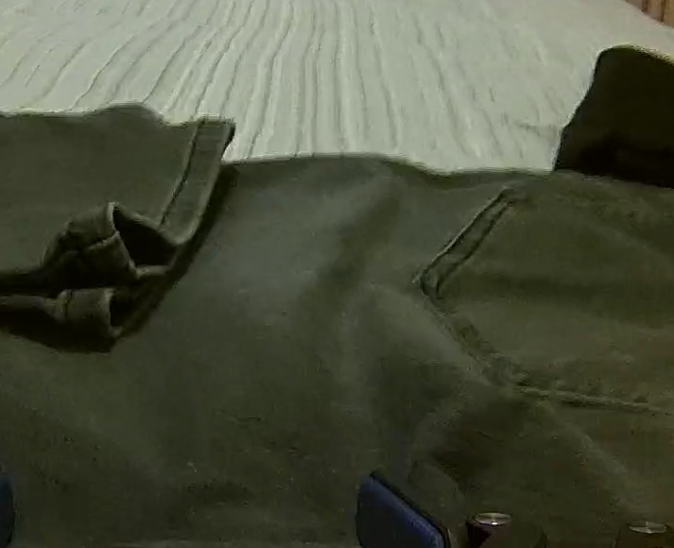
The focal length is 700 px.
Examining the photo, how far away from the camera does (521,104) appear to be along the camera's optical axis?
0.63 meters

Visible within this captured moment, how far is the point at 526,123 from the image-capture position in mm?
586

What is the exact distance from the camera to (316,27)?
0.79 metres

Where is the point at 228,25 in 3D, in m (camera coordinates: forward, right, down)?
(0.755, -0.113, -0.280)

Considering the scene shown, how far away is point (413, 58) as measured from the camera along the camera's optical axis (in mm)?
723

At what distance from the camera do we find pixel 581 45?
88.7cm

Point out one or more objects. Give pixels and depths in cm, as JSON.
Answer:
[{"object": "pale ribbed bedspread", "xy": [275, 39], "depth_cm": 72.4}]

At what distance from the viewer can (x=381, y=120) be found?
542 millimetres

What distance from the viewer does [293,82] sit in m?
0.59

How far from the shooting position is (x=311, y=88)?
59.3 centimetres
